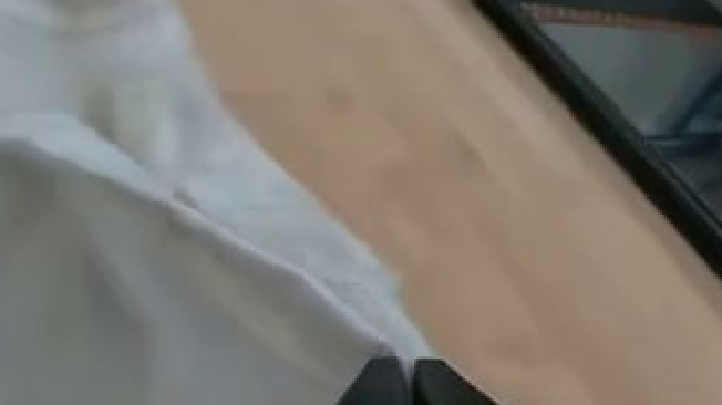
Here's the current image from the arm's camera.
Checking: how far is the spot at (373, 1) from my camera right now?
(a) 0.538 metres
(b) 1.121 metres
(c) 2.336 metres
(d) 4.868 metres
a
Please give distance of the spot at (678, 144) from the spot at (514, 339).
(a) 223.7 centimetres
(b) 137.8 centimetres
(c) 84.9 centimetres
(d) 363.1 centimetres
a
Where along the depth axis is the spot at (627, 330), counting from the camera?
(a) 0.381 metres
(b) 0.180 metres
a
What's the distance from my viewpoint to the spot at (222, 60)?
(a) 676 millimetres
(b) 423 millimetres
b
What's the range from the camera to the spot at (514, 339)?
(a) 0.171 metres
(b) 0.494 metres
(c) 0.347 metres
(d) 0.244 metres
c
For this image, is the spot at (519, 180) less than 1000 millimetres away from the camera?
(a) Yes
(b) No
a
